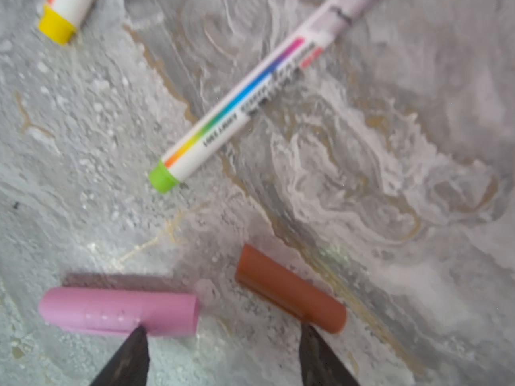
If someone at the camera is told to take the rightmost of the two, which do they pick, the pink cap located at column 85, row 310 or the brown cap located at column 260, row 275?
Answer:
the brown cap
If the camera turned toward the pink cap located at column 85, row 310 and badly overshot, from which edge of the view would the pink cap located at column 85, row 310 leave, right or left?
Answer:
right
